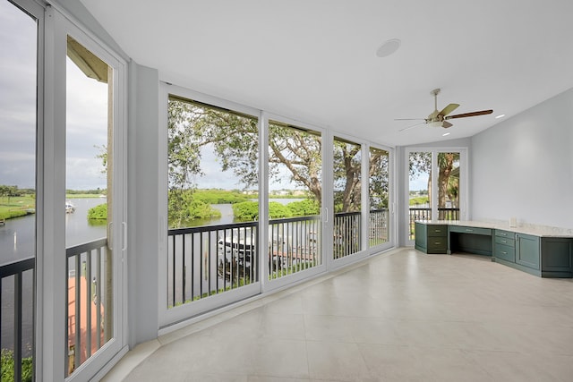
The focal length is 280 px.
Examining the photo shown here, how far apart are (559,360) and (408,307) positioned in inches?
50.4

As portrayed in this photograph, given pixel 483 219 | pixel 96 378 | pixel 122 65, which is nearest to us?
pixel 96 378

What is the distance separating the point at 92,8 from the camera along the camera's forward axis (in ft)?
5.75

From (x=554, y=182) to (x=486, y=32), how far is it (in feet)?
12.0

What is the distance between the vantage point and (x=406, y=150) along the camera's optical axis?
6844mm

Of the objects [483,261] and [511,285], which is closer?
[511,285]

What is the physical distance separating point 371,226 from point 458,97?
3052 mm

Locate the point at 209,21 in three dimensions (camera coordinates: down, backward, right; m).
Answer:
(-1.24, -2.03, -0.57)

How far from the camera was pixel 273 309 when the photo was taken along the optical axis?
125 inches

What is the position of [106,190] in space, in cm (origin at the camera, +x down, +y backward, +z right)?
(-1, -216, -140)

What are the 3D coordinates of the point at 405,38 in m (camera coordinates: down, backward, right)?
(-1.41, -2.57, 1.10)

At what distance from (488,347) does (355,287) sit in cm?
173

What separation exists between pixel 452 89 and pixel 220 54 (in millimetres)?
3280

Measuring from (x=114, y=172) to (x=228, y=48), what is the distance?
54.6 inches

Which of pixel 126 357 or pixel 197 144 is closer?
pixel 126 357

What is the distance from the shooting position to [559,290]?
3.88 metres

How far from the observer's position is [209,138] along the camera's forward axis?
3156mm

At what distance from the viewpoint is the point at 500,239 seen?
5.34m

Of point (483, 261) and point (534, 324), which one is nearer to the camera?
point (534, 324)

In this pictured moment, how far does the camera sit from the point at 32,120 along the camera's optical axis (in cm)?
149

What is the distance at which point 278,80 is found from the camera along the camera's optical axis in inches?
118

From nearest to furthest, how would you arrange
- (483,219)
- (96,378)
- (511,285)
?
(96,378) < (511,285) < (483,219)

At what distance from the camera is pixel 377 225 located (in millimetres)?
6387
